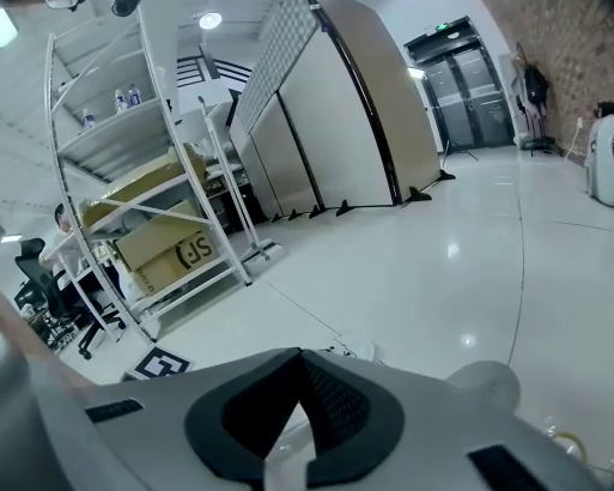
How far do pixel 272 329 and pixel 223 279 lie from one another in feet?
2.35

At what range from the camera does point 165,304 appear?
0.70 meters

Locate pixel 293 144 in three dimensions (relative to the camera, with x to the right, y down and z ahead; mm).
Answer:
(-126, -1009, 1682)

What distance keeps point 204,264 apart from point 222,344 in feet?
1.36

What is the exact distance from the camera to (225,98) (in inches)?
108.93

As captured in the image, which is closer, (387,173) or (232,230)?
(387,173)

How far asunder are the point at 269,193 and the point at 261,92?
1.38 metres

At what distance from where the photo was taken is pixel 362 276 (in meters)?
0.58

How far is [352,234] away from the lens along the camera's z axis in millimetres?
966

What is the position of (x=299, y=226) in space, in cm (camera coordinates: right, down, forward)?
(-6.6, -17.2, 165.4)

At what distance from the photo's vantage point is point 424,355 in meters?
0.26

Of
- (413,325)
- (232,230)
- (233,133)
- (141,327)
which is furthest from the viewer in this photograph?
(232,230)

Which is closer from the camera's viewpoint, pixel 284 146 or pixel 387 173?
pixel 387 173

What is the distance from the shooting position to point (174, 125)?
0.60m

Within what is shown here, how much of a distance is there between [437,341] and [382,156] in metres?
1.06

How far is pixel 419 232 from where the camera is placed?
69.3 cm

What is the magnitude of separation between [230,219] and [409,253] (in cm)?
394.2

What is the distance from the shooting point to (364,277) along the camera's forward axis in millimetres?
567

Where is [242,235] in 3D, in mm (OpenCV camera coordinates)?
(-1089, -180, 2943)

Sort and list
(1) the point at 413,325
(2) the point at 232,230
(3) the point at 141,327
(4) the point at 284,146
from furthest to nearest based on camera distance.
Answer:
(2) the point at 232,230 > (4) the point at 284,146 > (3) the point at 141,327 > (1) the point at 413,325

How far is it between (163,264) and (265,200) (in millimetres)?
2487

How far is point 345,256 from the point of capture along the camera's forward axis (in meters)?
0.75
